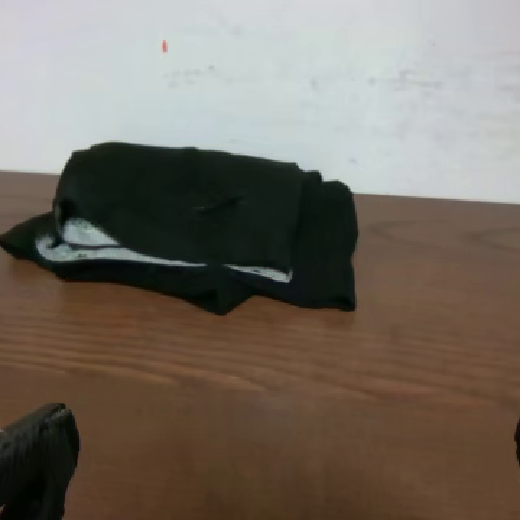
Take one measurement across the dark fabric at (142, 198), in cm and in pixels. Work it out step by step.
Actual size ≈ 21.5 cm
Edge pixels: (58, 187), (297, 219)
Size in the image = √((297 − 58)² + (219 − 187)²) = 241 px
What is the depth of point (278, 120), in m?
0.574
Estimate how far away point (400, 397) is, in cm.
32.0
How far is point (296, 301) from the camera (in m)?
0.399
